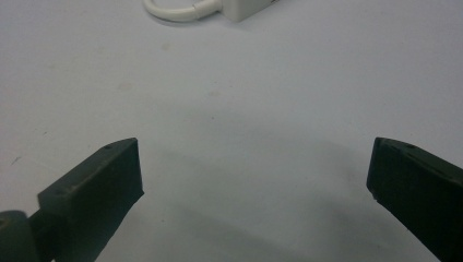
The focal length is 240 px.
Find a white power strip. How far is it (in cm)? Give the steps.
Pixel: (241, 12)
Edges: (149, 10), (258, 10)
Size in pixels = 258 - 149 = 109 px
Actual size ≈ 8.7 cm
Distance = focal length · actual size / size in pixels = 240 · 8.7 / 109 = 19.2 cm
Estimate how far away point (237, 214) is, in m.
0.110
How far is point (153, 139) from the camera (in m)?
0.133
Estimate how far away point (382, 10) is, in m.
0.186
